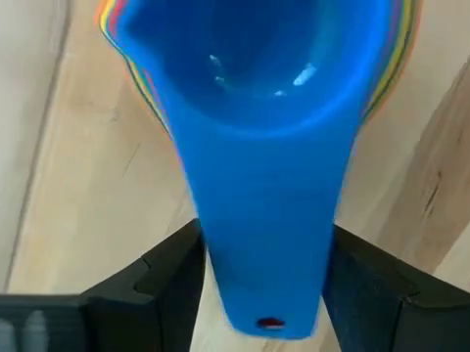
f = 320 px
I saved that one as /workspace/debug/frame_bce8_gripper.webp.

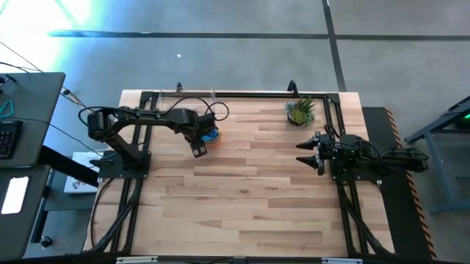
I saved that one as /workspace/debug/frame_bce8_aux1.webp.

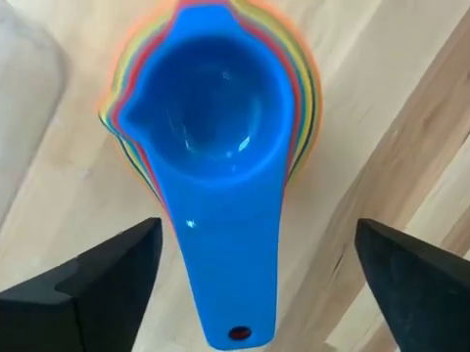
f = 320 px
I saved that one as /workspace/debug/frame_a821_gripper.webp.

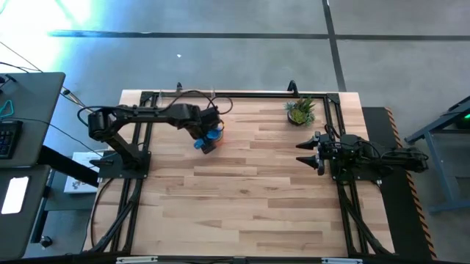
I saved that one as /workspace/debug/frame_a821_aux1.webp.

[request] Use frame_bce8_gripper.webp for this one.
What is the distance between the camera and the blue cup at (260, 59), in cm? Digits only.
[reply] 7.2
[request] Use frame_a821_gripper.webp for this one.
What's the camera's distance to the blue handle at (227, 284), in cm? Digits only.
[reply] 12.0
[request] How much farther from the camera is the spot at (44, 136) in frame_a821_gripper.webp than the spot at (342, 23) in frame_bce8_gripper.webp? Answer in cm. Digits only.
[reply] 11.2
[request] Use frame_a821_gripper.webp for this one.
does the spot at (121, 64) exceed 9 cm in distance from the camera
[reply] Yes.
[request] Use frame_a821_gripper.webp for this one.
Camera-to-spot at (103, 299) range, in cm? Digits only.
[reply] 6.9
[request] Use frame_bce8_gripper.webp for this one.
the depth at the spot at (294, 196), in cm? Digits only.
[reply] 7.8
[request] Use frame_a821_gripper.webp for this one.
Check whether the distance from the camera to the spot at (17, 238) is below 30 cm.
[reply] Yes.
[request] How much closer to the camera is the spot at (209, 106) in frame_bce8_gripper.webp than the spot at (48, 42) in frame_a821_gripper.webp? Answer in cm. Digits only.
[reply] 9.5
